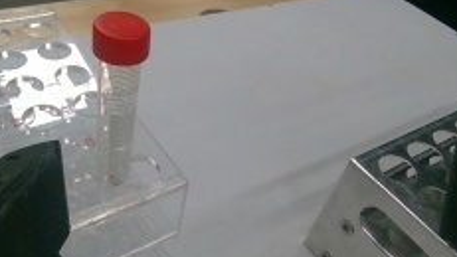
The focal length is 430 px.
Please say which way the red screw cap @ x=121, y=28 must be moved horizontally for it to be centred in this photo.
right
Is the red screw cap @ x=121, y=28 too wide to fit between gripper fingers opened all the way to 3 centimetres?
No.
